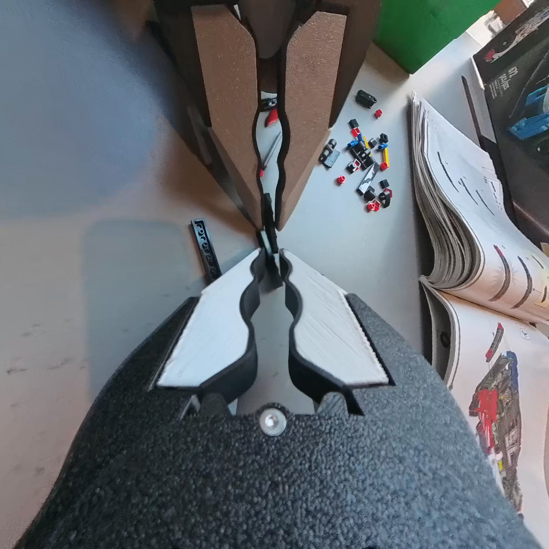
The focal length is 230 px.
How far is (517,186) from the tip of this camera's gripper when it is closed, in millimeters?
477

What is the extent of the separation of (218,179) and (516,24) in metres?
0.630

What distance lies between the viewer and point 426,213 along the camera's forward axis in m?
0.238

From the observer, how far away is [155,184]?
0.443 ft

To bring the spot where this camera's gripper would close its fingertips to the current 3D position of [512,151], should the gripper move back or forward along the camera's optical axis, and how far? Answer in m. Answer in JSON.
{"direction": "forward", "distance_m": 0.237}

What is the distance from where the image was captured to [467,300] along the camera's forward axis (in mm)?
224

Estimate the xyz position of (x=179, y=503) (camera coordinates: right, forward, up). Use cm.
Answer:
(-1.7, 4.0, -4.0)

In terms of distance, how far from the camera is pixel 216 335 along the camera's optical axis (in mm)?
78

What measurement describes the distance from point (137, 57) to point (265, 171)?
0.341ft

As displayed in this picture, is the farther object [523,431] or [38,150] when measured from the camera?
[523,431]

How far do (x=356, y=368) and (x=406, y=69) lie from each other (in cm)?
41.5

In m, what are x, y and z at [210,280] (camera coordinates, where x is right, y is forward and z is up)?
(-0.037, 0.135, -0.004)

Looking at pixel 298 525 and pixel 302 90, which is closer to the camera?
pixel 298 525

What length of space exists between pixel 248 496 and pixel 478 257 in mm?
229

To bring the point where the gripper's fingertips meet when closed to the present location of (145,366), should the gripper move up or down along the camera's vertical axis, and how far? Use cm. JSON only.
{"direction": "down", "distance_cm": 4.1}

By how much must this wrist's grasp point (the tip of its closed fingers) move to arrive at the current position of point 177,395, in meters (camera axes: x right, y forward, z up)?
(-0.025, -0.092, -0.046)

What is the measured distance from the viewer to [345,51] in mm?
103

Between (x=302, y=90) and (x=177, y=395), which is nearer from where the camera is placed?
(x=177, y=395)

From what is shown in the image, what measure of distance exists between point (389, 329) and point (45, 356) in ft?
0.463

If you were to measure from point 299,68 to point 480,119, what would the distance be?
489 mm

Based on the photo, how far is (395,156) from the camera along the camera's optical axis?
0.256 metres

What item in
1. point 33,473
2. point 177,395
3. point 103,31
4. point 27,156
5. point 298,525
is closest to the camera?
point 298,525

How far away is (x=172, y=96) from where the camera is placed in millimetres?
152

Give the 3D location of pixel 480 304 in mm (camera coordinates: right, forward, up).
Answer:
(208, 232, -31)

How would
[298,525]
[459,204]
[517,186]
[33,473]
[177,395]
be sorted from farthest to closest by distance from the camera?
[517,186] → [459,204] → [33,473] → [177,395] → [298,525]

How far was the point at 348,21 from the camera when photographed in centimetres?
9.7

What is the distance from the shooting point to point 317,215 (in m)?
0.186
